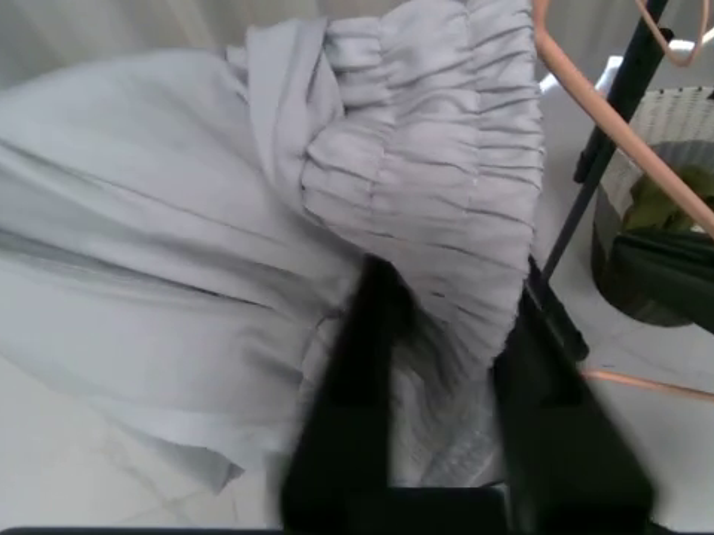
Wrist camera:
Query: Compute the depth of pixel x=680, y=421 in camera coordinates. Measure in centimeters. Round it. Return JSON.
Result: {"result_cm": 103}
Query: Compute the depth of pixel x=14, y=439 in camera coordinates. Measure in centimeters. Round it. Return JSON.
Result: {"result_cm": 122}
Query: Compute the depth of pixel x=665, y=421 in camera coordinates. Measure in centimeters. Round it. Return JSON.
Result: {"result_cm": 103}
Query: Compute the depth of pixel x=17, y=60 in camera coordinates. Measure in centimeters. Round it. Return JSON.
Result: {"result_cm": 101}
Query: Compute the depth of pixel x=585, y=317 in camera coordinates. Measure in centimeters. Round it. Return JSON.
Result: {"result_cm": 116}
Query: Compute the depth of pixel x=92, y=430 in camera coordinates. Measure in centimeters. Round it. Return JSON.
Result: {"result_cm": 121}
